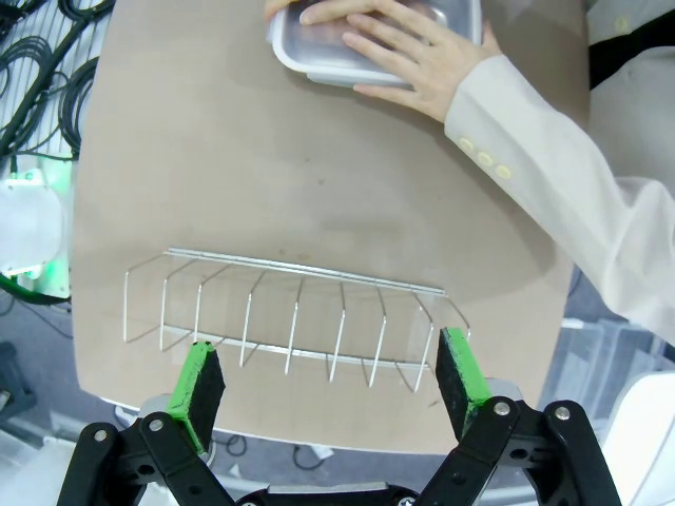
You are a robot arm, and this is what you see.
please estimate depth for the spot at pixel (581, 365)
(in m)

1.274 m

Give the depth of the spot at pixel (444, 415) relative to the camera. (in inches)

16.6 in

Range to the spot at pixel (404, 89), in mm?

324 mm

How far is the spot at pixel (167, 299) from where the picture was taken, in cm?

39.7 cm

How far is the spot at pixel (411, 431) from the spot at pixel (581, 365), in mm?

1241 mm

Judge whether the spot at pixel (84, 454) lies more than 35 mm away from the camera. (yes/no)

yes

